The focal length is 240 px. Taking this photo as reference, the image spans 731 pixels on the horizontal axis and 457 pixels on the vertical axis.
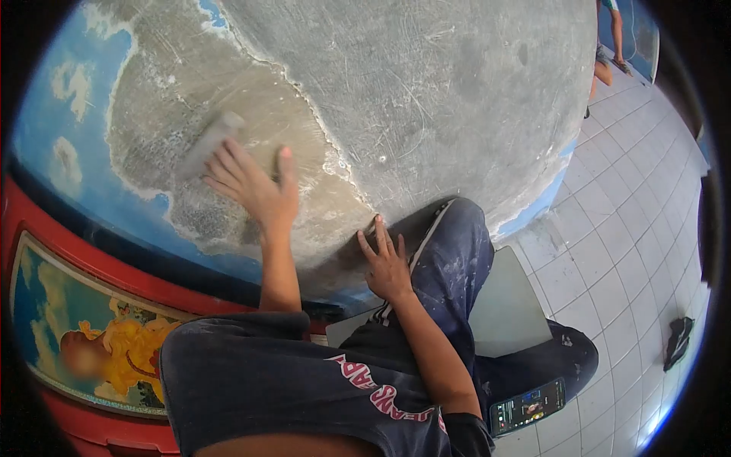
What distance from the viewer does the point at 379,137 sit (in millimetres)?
332

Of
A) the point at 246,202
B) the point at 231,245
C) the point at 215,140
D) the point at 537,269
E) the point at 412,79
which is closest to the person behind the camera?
the point at 215,140

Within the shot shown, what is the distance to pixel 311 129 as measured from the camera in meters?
0.289

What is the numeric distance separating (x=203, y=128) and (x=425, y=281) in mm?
452

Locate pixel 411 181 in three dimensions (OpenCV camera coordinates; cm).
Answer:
(10.0, -9.3, 43.7)

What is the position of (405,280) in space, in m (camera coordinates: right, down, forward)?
(0.090, 0.100, 0.447)

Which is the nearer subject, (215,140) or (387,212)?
(215,140)

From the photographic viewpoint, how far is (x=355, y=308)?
1.062 metres

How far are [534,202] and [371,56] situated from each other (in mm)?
798

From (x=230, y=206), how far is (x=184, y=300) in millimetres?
244

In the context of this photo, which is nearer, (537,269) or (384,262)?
(384,262)

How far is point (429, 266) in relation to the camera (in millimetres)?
444

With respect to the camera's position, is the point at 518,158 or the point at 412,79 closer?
the point at 412,79

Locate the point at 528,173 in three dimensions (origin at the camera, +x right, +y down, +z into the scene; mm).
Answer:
(476, -159, 521)

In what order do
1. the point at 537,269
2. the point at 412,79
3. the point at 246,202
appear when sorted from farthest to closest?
the point at 537,269, the point at 246,202, the point at 412,79

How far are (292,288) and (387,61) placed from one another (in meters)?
0.367

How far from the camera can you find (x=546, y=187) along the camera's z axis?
2.062ft

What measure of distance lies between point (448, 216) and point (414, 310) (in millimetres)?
203

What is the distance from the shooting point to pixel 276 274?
0.359 m

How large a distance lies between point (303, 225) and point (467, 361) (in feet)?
1.417

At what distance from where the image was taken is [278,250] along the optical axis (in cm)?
34.7

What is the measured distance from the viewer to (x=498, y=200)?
0.598 meters

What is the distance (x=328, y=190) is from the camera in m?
0.401
